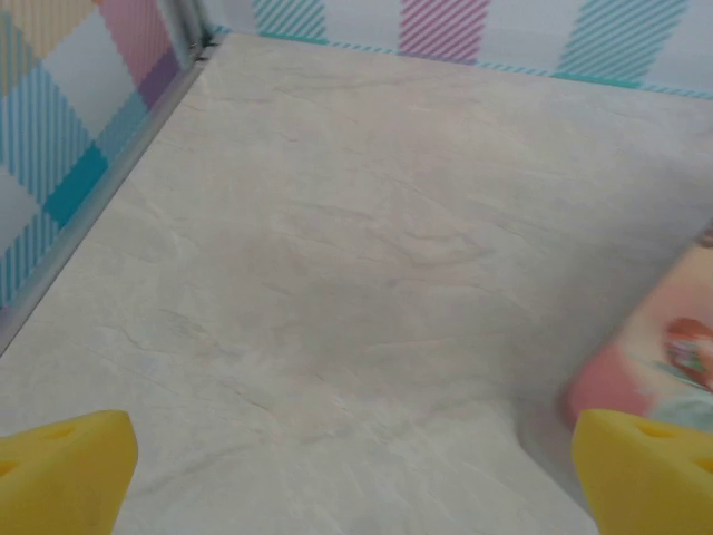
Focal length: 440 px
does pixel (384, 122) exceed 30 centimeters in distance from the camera yep
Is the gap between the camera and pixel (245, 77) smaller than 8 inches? nope
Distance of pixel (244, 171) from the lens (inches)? 16 inches or so.
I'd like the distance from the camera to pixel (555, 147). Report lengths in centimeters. I'd say 40 centimeters.
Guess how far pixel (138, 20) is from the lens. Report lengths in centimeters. It's about 46 centimeters away.
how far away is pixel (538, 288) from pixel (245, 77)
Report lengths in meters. Straight line: 0.36 meters.
